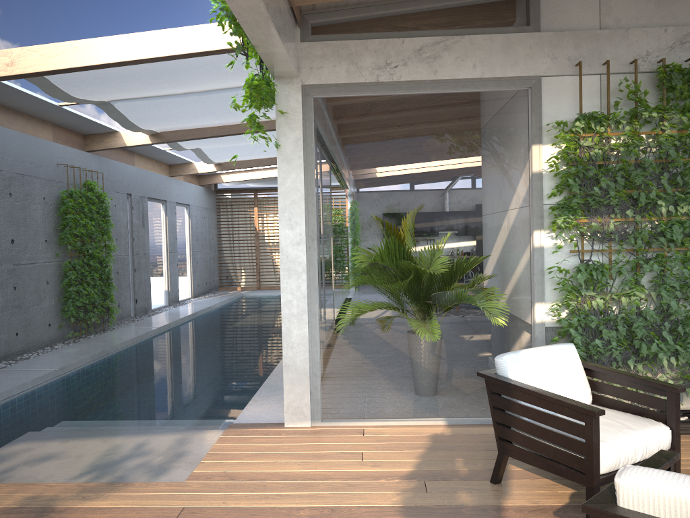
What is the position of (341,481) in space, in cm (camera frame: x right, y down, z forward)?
(-2, 134, 360)

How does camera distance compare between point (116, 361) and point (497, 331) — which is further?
point (116, 361)

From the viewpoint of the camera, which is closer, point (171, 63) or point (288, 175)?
point (288, 175)

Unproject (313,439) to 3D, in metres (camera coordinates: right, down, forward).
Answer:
(-0.23, 1.32, 4.37)

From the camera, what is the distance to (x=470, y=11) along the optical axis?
457 cm

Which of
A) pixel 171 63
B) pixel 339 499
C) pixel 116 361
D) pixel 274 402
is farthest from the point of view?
pixel 116 361

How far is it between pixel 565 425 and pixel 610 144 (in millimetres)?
2308

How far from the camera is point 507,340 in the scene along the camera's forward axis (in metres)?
4.64

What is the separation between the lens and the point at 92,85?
7014 millimetres

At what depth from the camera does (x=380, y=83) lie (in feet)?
15.0

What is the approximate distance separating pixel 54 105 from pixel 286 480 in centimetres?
683

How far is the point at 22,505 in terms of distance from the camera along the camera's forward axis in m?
3.38

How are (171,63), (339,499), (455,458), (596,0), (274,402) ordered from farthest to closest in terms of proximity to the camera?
1. (171,63)
2. (274,402)
3. (596,0)
4. (455,458)
5. (339,499)

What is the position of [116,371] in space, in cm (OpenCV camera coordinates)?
(-281, 138, 734)

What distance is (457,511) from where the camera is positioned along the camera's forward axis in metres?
3.17

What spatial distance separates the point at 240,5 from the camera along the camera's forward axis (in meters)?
3.17

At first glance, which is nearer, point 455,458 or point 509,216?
point 455,458

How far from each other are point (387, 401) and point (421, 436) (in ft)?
1.39

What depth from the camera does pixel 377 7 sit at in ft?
15.0

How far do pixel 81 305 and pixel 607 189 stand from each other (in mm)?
7699

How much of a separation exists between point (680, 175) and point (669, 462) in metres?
2.79

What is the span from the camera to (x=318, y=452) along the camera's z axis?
410 cm

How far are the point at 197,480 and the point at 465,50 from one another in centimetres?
356
